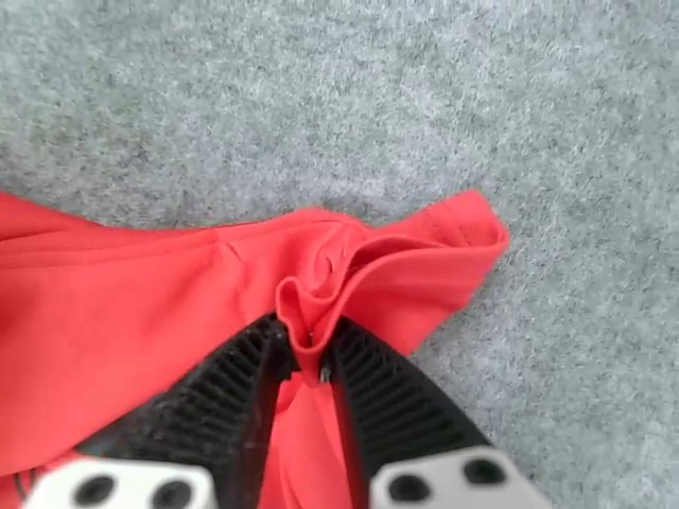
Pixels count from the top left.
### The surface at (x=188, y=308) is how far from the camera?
about 0.165 m

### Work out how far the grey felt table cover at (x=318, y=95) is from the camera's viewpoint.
about 0.175 m

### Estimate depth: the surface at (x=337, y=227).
about 0.158 m

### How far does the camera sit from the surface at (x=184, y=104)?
about 0.173 m

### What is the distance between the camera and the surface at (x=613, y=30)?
about 0.177 m

